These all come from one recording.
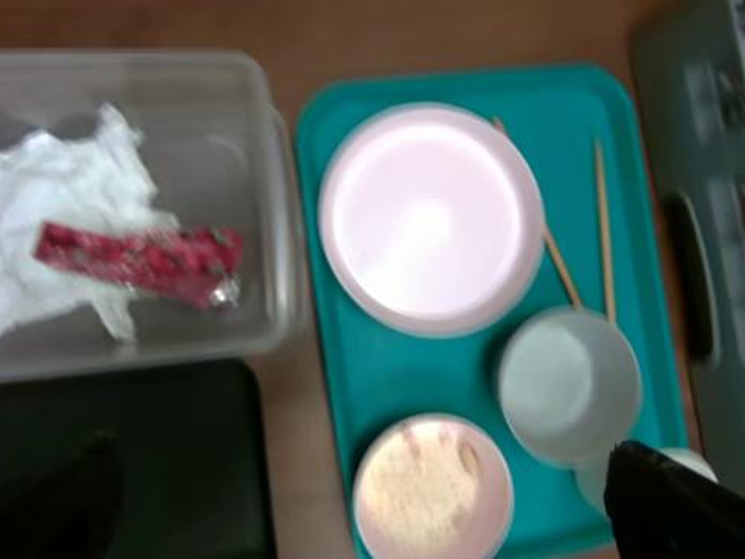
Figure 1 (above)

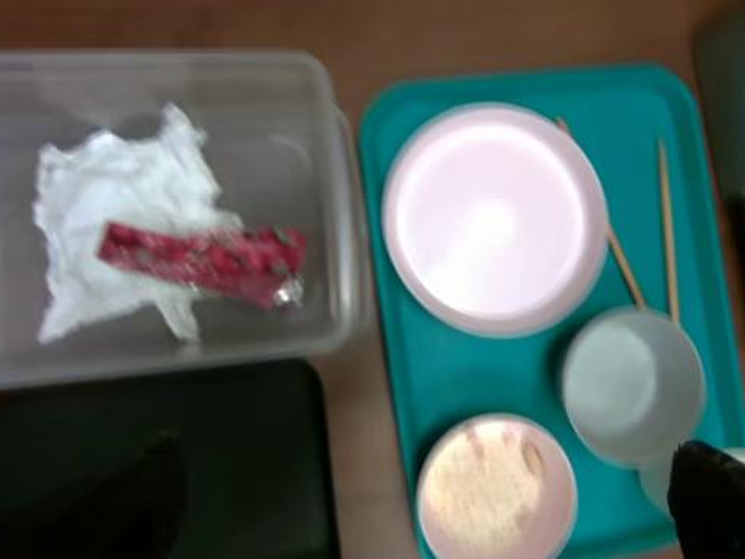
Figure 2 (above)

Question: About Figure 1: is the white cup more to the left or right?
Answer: right

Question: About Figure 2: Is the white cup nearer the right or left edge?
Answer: right

